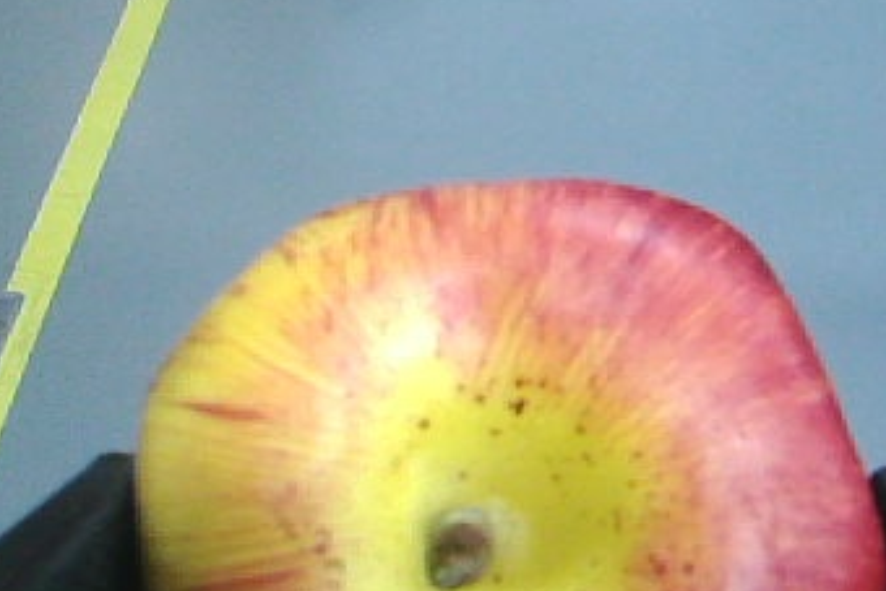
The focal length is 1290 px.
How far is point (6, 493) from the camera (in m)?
1.282
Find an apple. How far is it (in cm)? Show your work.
Position in the image: (514, 535)
Edges: (144, 538), (882, 538)
Apparent size = 882 − 144 = 738 px
Actual size ≈ 6.1 cm
Depth = focal length × actual size / apparent size = 1290 × 6.1 / 738 = 10.7 cm
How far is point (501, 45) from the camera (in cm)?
169.9
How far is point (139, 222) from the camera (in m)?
1.511
